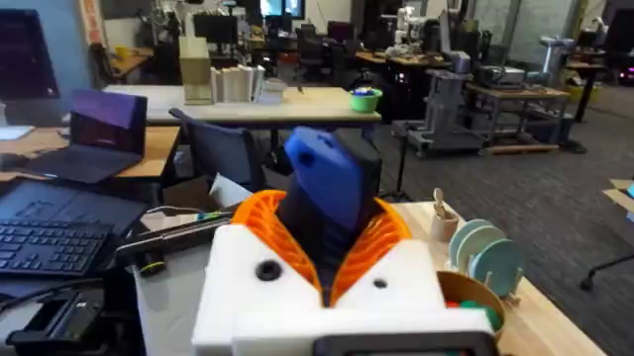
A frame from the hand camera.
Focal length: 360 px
**Question:** Of the two, the surface at (13, 130) and the surface at (132, 233), which one is farther back?
**Answer:** The surface at (13, 130).

**Question:** The surface at (562, 272) is how far from the camera, in feet?
**Answer:** Approximately 7.3 ft.

**Question:** the depth at the surface at (249, 37), in feet?
**Answer:** Approximately 17.7 ft.

**Question:** How distant is the surface at (562, 272) from the surface at (249, 37), in feet?
**Answer:** Approximately 15.9 ft.

**Question:** distance the surface at (132, 233) and the surface at (13, 130)
I need it in feet.
**Answer:** Approximately 4.5 ft.

**Question:** How far is the surface at (588, 151) located from the surface at (537, 46), in feet?
**Answer:** Approximately 5.7 ft.

**Question:** Out of the surface at (588, 151) and the surface at (537, 46), which one is the farther away?
**Answer:** The surface at (537, 46).

